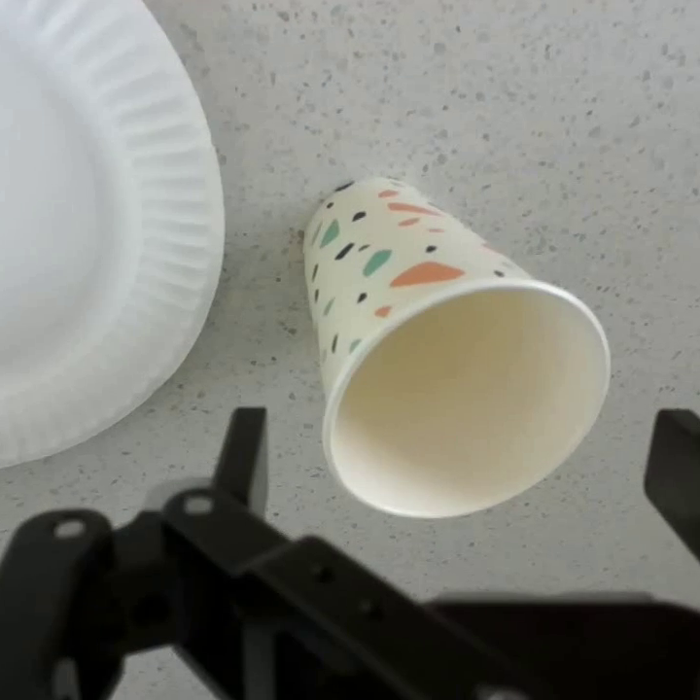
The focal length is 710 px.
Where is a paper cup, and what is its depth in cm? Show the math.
Location: (465, 348)
Edge pixels: (343, 483), (498, 253)
Apparent size = √((498 - 343)² + (483 - 253)²) = 277 px
Real size ≈ 7.9 cm
Distance = focal length × real size / apparent size = 710 × 7.9 / 277 = 20.2 cm
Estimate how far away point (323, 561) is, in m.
0.09
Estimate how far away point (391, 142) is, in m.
0.26
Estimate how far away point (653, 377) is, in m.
0.37
